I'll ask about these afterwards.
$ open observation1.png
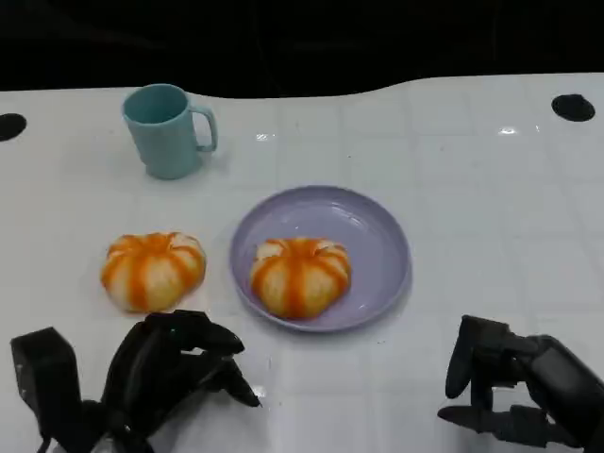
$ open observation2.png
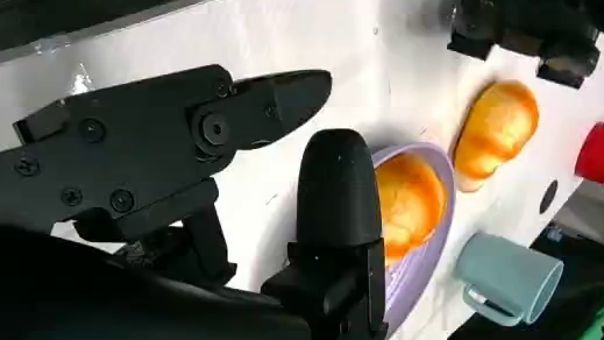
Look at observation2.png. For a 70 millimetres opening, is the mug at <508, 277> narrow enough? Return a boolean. false
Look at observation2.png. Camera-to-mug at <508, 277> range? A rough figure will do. 489 millimetres
